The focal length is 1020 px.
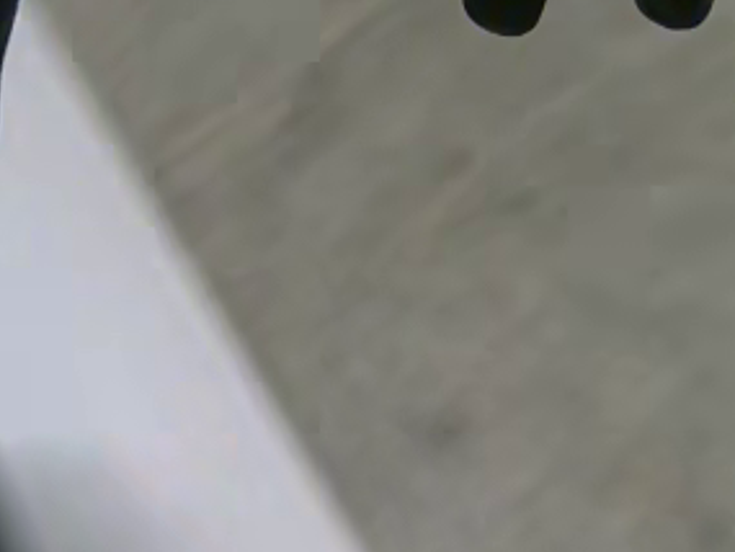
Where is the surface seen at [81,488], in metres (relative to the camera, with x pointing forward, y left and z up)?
(0.338, 0.093, -0.070)

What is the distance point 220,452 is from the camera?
0.452 meters

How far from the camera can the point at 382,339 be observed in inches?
20.99

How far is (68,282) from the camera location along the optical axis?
1.397ft

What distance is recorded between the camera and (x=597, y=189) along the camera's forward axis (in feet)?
1.662

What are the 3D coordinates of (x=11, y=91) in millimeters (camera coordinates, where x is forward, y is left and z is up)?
(500, 163, 84)

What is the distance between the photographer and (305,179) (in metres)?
0.554

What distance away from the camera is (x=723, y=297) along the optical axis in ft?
1.584

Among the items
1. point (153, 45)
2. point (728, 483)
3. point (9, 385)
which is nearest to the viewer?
point (9, 385)

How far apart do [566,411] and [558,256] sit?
0.256ft

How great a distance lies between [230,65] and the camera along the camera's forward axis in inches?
22.54

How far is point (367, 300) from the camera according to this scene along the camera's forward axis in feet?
1.765

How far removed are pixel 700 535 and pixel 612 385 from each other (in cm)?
8.5

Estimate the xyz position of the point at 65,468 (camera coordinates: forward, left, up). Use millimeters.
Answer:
(338, 98, -63)

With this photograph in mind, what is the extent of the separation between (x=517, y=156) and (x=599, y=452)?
0.156 m

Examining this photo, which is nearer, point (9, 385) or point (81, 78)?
point (9, 385)

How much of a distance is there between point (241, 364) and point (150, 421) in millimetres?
132

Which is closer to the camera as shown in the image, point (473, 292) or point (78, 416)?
point (78, 416)

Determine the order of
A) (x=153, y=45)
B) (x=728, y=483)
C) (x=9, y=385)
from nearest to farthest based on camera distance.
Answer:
(x=9, y=385), (x=728, y=483), (x=153, y=45)

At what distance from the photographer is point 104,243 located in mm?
484

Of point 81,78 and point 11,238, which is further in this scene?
point 81,78

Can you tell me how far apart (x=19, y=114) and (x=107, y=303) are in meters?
0.107

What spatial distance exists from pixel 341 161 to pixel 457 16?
9.5 centimetres
